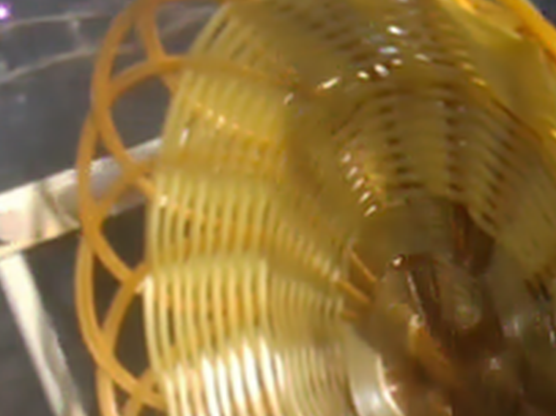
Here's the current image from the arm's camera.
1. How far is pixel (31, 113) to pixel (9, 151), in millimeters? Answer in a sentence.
As the crow flies, pixel (31, 113) to pixel (9, 151) is 15 millimeters.
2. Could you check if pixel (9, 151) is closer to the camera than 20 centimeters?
No
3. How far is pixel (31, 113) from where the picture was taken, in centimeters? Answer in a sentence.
The distance from the camera to pixel (31, 113) is 45.5 centimeters.
